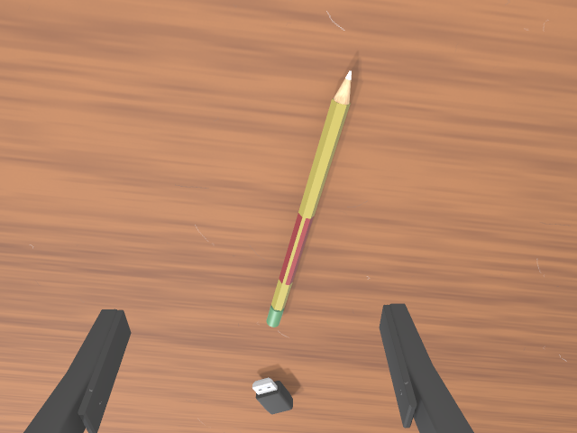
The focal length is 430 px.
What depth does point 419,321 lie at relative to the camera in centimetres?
25.3

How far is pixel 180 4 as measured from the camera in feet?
0.51

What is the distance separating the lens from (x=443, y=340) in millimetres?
263

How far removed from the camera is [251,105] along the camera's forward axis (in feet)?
0.58

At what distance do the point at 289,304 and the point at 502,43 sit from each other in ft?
0.54

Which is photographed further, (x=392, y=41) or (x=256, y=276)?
(x=256, y=276)

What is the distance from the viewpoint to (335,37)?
6.40 inches

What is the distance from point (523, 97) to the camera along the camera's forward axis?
0.575ft

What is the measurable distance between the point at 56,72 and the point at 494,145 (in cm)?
18.5

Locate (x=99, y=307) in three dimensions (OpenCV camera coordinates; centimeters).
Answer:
(-10.9, 5.2, 24.9)

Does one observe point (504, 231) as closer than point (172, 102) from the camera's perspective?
No

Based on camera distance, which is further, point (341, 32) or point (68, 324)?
point (68, 324)

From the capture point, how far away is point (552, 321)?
0.25 meters

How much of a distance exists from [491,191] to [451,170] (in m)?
0.02

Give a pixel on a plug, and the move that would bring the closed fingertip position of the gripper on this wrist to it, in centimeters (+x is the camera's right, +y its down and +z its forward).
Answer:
(272,395), offset (-0.1, 8.9, 16.3)

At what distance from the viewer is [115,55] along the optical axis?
16.7 centimetres

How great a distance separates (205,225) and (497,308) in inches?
6.74

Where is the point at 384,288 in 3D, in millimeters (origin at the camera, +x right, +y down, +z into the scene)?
(53, 40, 238)

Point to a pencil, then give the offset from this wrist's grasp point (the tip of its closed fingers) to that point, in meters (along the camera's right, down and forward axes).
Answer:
(311, 198), offset (0.020, -0.036, 0.077)
